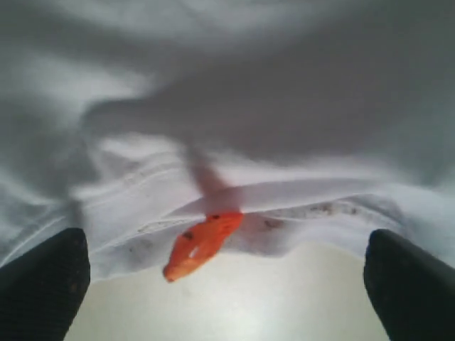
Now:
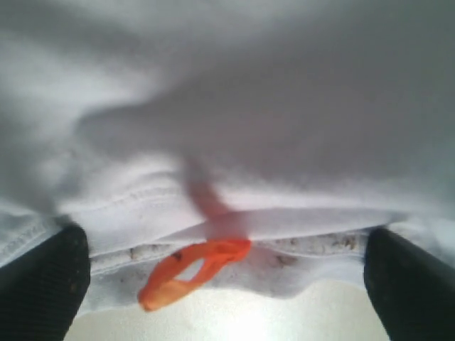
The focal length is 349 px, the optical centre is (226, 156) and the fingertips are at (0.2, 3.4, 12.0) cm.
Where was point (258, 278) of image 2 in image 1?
[250, 241]
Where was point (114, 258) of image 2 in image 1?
[123, 233]
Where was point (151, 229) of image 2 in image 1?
[156, 207]
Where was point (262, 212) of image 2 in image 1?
[253, 187]
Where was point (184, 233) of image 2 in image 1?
[186, 208]
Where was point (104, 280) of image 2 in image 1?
[114, 251]
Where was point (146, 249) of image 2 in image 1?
[153, 224]
